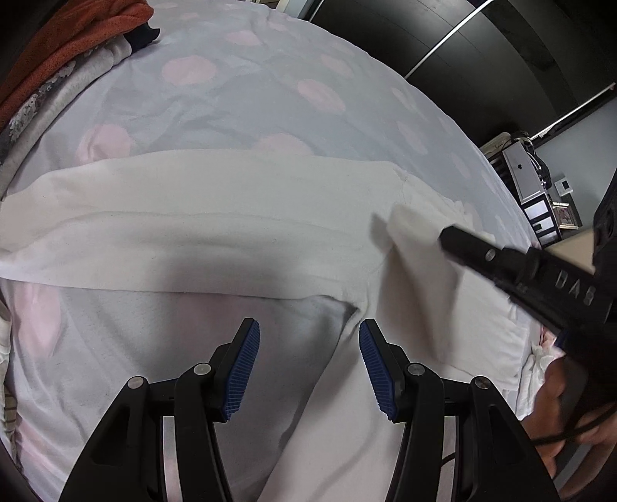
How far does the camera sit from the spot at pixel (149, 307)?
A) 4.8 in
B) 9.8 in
A) 4.8 in

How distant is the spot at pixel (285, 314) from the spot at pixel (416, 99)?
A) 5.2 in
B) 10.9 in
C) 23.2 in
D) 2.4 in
C) 23.2 in

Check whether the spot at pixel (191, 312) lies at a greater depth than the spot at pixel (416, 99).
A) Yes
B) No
B) No

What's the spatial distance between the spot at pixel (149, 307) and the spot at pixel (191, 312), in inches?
1.1 in

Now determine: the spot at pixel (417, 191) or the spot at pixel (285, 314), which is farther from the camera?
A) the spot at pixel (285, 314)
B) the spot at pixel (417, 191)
B) the spot at pixel (417, 191)

